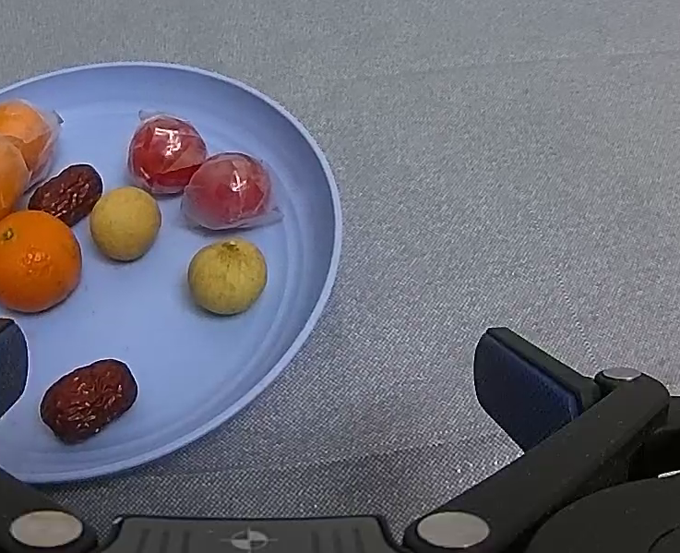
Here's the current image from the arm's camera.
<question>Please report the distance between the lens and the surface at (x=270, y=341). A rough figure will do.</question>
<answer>23 cm</answer>
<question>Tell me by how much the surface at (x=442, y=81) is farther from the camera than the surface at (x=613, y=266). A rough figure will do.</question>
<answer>7 cm</answer>
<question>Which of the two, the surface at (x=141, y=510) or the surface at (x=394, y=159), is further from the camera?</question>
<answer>The surface at (x=394, y=159)</answer>
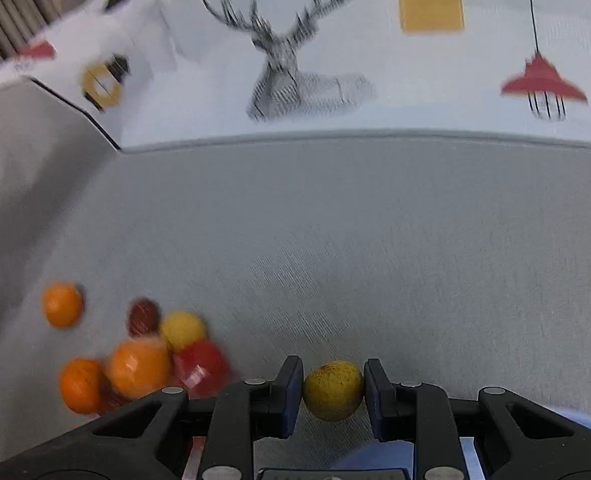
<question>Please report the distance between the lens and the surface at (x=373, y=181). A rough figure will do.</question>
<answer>27 cm</answer>
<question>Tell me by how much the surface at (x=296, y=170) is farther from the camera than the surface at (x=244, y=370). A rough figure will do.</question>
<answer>9 cm</answer>
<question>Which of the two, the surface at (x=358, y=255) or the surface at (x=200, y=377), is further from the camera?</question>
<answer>The surface at (x=358, y=255)</answer>
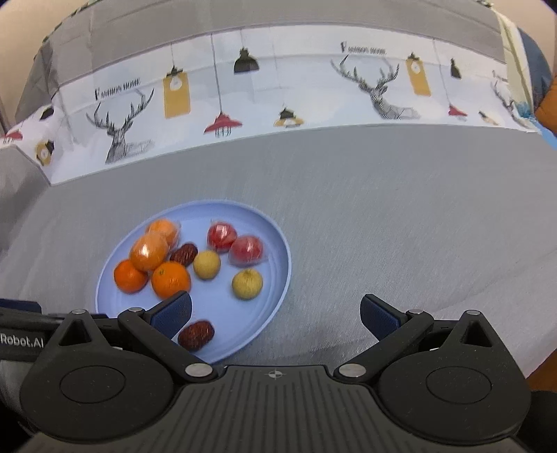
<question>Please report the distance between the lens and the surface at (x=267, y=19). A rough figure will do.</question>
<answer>46 cm</answer>
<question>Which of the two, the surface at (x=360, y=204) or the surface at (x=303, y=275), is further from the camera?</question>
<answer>The surface at (x=360, y=204)</answer>
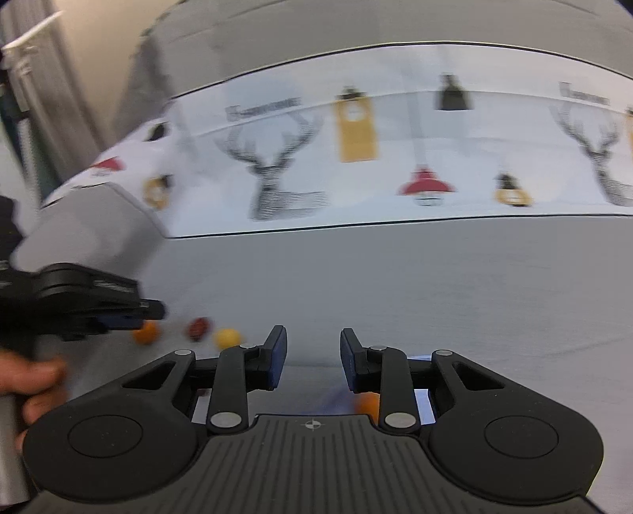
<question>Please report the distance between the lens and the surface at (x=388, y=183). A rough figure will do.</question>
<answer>43 cm</answer>
